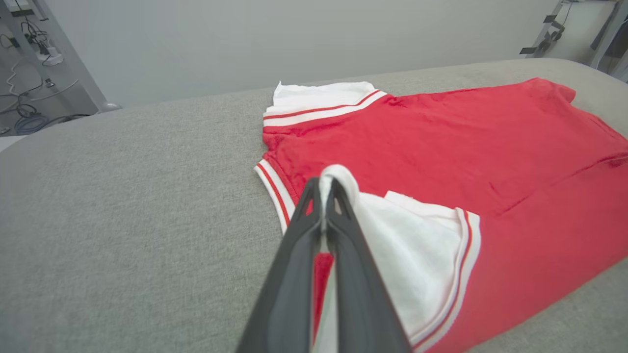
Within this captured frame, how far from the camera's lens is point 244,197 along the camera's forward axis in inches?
8.20

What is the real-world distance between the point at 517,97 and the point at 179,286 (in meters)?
0.465

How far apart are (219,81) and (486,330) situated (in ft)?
2.019

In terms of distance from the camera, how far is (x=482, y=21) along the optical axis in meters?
0.604

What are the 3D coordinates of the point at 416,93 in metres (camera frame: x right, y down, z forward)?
(0.149, -0.109, 0.342)

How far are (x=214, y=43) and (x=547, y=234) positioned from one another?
602 mm

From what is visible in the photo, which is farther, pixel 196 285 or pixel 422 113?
pixel 422 113

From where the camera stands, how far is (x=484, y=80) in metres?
0.387

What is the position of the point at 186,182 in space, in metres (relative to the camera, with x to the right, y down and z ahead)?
(-0.117, 0.012, 0.219)

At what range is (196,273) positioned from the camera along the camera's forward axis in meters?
0.166

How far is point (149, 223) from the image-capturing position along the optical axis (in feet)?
0.627

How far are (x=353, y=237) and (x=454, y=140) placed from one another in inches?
9.56

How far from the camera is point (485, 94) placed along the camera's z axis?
0.339 metres

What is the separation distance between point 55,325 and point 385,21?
0.691 meters

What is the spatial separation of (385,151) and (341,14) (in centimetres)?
41.8

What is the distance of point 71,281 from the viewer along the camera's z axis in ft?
0.526

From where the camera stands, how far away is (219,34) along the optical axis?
48.9 cm

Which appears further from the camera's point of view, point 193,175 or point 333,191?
point 193,175

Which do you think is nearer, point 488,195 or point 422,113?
point 488,195

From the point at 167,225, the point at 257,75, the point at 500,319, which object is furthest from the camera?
the point at 257,75

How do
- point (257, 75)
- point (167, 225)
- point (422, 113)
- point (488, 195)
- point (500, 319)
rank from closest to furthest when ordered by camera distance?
point (500, 319) < point (167, 225) < point (488, 195) < point (422, 113) < point (257, 75)

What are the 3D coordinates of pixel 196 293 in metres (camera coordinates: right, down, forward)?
(-0.078, 0.084, 0.158)

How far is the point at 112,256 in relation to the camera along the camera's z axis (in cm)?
17.3
